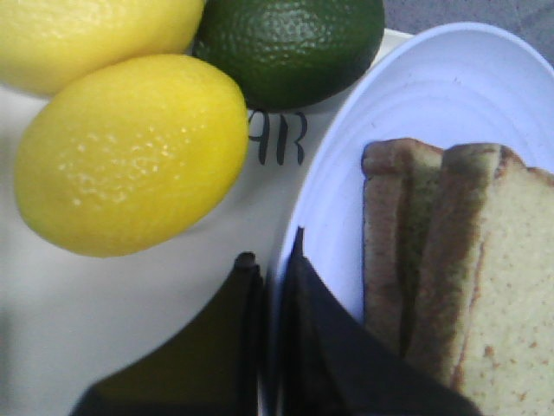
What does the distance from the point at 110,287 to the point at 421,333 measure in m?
0.109

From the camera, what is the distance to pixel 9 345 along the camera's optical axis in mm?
137

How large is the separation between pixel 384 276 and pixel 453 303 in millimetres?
36

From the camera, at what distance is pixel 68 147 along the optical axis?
0.390ft

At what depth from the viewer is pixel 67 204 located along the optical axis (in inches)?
4.63

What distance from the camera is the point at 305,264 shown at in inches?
4.31

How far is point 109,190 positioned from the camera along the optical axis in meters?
0.121

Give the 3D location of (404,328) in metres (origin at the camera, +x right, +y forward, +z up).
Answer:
(0.045, 0.153, -0.050)

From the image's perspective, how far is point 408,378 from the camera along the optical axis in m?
0.066

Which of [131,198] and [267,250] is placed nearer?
[131,198]

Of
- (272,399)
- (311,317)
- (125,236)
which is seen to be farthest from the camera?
(125,236)

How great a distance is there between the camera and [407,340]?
15.0cm

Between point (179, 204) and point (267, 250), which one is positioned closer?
point (179, 204)

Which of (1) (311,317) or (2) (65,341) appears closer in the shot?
(1) (311,317)

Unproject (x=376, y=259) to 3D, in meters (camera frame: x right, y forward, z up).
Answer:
(0.038, 0.165, -0.027)

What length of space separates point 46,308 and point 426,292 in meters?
0.126

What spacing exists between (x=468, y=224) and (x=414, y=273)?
33mm

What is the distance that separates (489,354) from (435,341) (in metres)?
0.017

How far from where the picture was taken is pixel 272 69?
0.173m

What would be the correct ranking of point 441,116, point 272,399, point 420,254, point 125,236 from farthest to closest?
point 441,116
point 420,254
point 125,236
point 272,399

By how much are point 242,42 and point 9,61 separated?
0.262 feet

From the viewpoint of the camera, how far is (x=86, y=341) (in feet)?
0.484

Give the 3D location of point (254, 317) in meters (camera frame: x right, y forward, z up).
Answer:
(-0.006, 0.099, -0.030)
